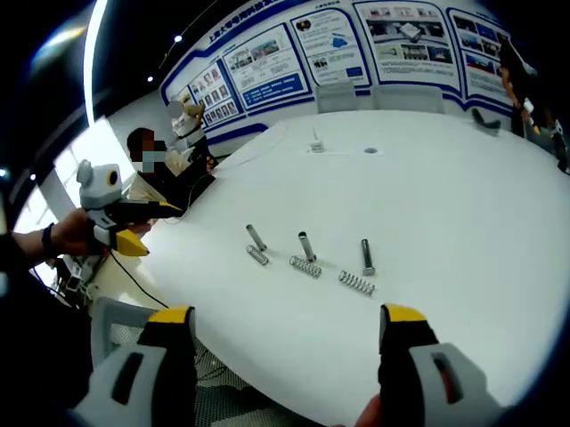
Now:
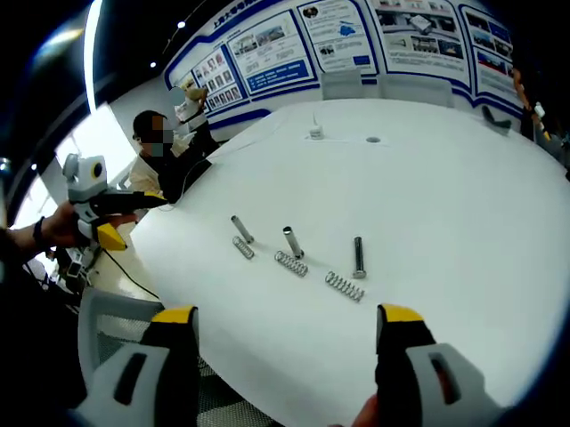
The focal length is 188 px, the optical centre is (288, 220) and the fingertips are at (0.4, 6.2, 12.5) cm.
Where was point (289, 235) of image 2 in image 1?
[304, 239]
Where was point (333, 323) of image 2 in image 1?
[349, 317]
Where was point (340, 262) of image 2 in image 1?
[350, 262]
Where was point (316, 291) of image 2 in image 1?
[330, 290]
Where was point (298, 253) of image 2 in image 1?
[311, 256]
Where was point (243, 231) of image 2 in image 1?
[257, 240]
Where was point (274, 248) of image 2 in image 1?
[288, 254]
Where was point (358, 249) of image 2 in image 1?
[366, 250]
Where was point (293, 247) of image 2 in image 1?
[307, 251]
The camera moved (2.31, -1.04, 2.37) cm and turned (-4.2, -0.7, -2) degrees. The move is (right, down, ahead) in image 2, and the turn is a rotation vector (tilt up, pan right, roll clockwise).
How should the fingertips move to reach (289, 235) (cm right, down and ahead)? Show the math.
Same point in image 1: (304, 239)
Lens distortion: small
Without the rotation = (304, 239) rotated by (4.2, 0.7, 2) degrees = (306, 226)
Disparity in x = 306 − 289 = 17 px
Pixels from centre = 306 − 288 = 18 px
Depth = (focal length × move right − pixels from centre × move ahead) ÷ disparity = (188 × 2.31 − 18 × 2.37) ÷ 17 = (434.28 − 42.66) ÷ 17 = 391.62 ÷ 17 = 23.0 cm
Right of the camera = (x − centre x) × depth ÷ focal length = (289 − 288) × 23.0 ÷ 188 = 0.1 cm
Down from the camera = (y − centre y) × depth ÷ focal length = (235 − 220) × 23.0 ÷ 188 = 1.8 cm
Offset = (right, down, depth) − fingertips = (0.1, 1.8, 23.0) − (0.4, 6.2, 12.5) = (-0.3, -4.4, 10.5) cm
Is that point where the fingertips would close? no
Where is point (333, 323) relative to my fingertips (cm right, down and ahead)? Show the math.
Same point in image 1: (349, 317)
Lens distortion: significant, but it mostly cancels in the depth
Without the rotation = (349, 317) rotated by (4.2, 0.7, 2) degrees = (346, 303)
Disparity in y = 303 − 323 = -20 px
Pixels from centre = 303 − 220 = 83 px
Depth = (focal length × move down − pixels from centre × move ahead) ÷ disparity = (188 × (-1.04) − 83 × 2.37) ÷ (-20) = (-195.52 − 196.71) ÷ (-20) = -392.23 ÷ (-20) = 19.6 cm
Right of the camera ≈ 5.4 cm
Down from the camera ≈ 12.4 cm
Offset = (right, down, depth) − fingertips = (5.4, 12.4, 19.6) − (0.4, 6.2, 12.5) = (5.0, 6.2, 7.1) cm
Is that point where the fingertips would close? no
